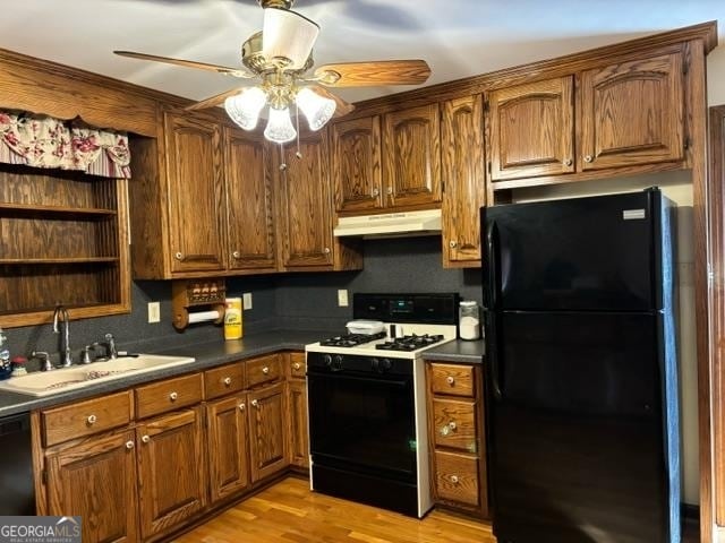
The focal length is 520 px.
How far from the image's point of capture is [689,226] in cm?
249

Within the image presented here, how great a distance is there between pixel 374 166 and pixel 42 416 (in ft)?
6.90

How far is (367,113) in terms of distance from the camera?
124 inches

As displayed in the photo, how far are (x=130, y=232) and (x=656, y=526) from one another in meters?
2.90

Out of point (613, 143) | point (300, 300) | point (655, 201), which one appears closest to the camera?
point (655, 201)

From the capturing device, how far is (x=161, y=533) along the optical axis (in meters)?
2.46

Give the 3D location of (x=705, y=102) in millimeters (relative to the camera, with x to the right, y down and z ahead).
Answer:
(1461, -722, 2221)

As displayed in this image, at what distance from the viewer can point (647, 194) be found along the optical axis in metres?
2.00

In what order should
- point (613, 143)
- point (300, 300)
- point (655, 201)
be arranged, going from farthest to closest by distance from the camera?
point (300, 300) → point (613, 143) → point (655, 201)

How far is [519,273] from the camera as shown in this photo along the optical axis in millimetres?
2262

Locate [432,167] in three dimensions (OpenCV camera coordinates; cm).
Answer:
(39, -59, 295)

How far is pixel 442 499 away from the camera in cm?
269

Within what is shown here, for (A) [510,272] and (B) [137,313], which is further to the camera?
(B) [137,313]

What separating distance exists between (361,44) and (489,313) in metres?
1.31

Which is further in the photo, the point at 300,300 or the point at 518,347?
the point at 300,300

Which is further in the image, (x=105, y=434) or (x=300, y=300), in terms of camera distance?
(x=300, y=300)

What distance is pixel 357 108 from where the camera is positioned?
3.18 m

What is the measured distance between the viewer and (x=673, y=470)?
2127 millimetres

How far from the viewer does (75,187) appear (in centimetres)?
279

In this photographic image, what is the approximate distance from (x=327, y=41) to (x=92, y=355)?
1981mm

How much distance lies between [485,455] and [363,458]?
2.24 feet

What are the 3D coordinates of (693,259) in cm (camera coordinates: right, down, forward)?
(151, -5, 237)

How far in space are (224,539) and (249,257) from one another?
162cm
